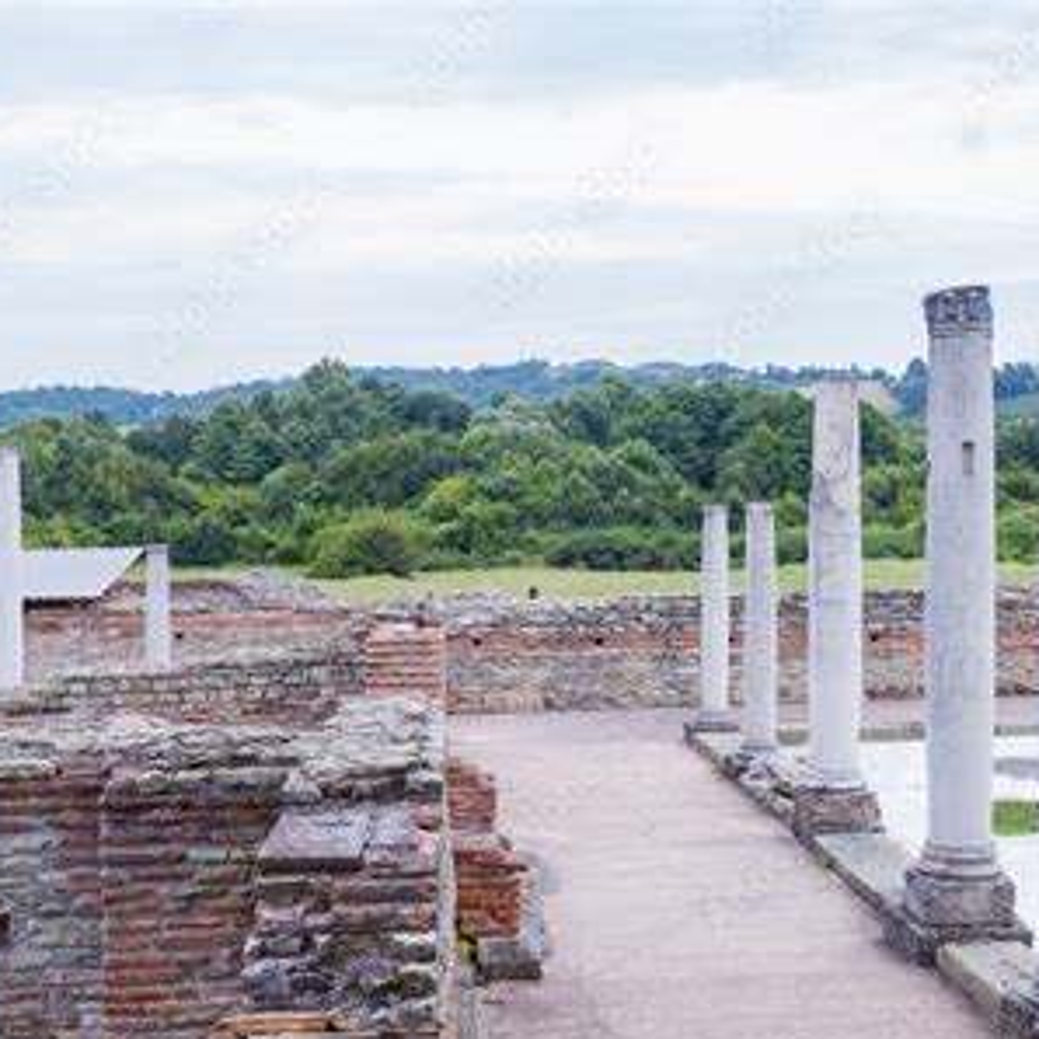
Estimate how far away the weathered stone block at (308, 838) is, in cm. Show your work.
Opposite edges: (261, 843), (369, 840)
Real span ≈ 34.5 cm
Span in the image = √((369 - 261)² + (843 - 840)²) = 108 px
Focal length ≈ 1720 px
Depth = focal length · real span / span in the image = 1720 · 34.5 / 108 = 549.4 cm
